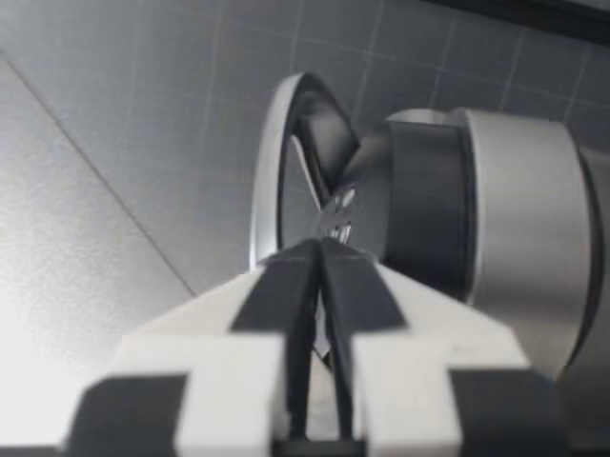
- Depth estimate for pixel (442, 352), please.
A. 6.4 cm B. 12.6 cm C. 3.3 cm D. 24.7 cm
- A. 6.4 cm
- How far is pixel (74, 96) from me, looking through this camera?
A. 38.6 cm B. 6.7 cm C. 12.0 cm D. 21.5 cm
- A. 38.6 cm
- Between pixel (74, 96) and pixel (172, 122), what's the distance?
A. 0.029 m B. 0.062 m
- B. 0.062 m
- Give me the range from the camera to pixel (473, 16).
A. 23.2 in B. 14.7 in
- B. 14.7 in
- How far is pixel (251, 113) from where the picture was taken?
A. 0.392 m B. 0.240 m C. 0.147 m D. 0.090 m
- A. 0.392 m
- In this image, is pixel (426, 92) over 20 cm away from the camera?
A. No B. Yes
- B. Yes
